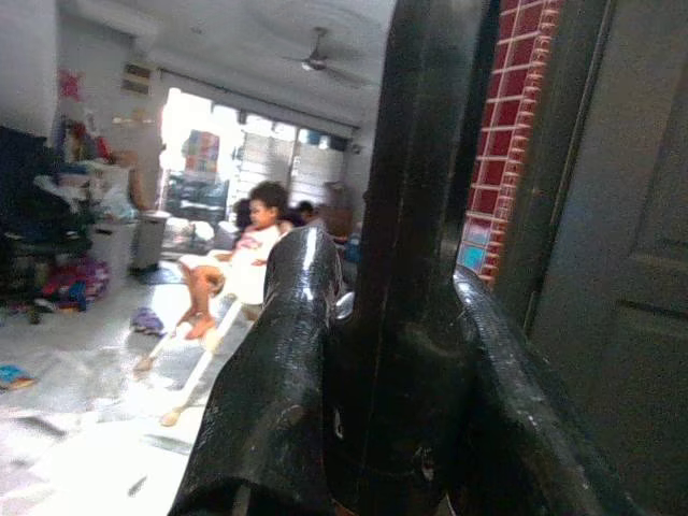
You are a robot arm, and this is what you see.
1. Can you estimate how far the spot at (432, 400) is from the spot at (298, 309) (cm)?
2.5 centimeters
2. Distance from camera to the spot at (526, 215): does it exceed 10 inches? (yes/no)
Yes
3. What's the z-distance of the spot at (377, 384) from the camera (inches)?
2.4 inches
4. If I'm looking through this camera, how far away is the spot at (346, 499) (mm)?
70 millimeters
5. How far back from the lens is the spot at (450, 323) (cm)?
6.1 centimeters
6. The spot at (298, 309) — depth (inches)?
2.8 inches
